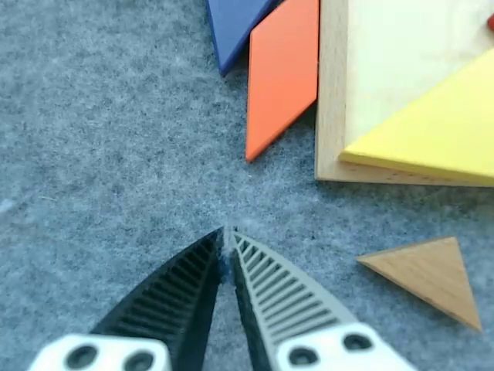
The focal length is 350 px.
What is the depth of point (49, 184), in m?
0.14
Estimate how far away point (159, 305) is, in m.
0.09
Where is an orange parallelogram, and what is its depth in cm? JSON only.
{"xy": [281, 73], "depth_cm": 12.4}
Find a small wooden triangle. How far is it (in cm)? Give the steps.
Pixel: (425, 274)
Edge pixels: (417, 296), (453, 236)
Size in the image = sqrt((453 - 417)^2 + (296 - 236)^2) = 70 px
Physical size ≈ 2.3 cm
Distance = focal length * physical size / size in the image = 350 * 2.3 / 70 = 11.5 cm
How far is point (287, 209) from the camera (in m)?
0.13
